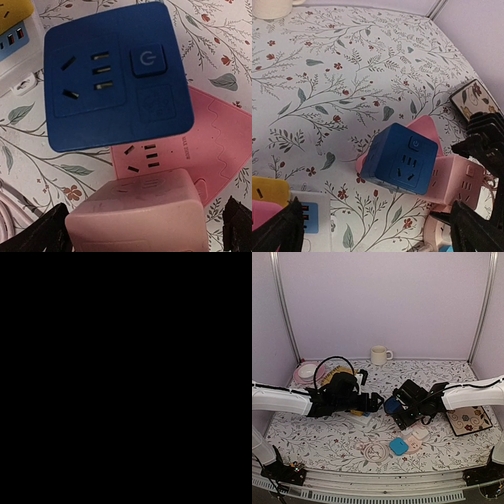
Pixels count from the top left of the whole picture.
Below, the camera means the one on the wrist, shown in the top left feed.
Image-frame vertical shift to point the fingers at the flat pink socket strip located at (x=225, y=135)	up
the white power strip located at (x=5, y=72) sideways correction	12 cm to the left
the blue cube located at (x=114, y=72) camera depth	7 cm
jaw alignment to the blue cube located at (x=114, y=72)	1 cm to the left and 7 cm up
lateral gap from the jaws to the flat pink socket strip located at (x=225, y=135)	6 cm to the right
TCP advance needed to reach the white power strip located at (x=5, y=72)	6 cm
the flat pink socket strip located at (x=225, y=135) distance along gripper axis	4 cm
